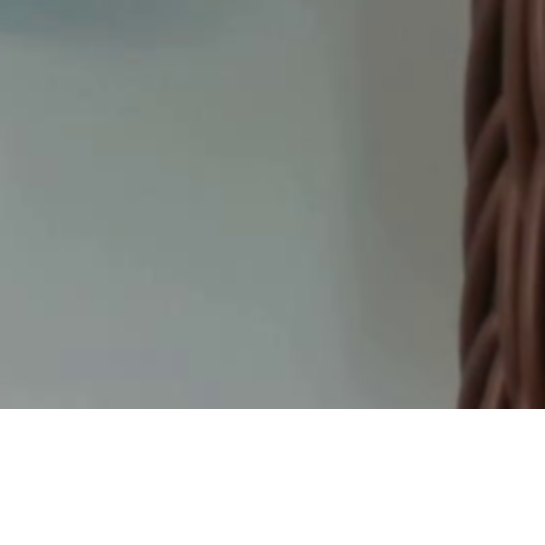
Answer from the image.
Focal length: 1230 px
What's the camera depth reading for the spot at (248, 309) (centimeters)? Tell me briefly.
30.7 centimetres or so.
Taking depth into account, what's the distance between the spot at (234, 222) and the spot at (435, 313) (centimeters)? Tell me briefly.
Just about 6.5 centimetres.
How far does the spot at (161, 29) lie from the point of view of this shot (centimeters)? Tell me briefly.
It's about 28.9 centimetres away.
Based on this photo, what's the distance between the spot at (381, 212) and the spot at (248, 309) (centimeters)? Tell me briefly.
Just about 4.4 centimetres.
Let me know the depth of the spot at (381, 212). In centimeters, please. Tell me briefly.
Somewhere near 32.3 centimetres.
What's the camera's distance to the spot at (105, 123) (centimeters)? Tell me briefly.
It's 28.4 centimetres away.
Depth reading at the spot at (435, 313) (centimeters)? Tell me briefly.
It's about 33.4 centimetres away.
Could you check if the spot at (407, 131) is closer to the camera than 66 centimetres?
yes
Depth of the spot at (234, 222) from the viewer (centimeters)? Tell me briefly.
Close to 30.3 centimetres.
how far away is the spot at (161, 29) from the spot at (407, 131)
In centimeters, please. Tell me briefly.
roughly 7.3 centimetres
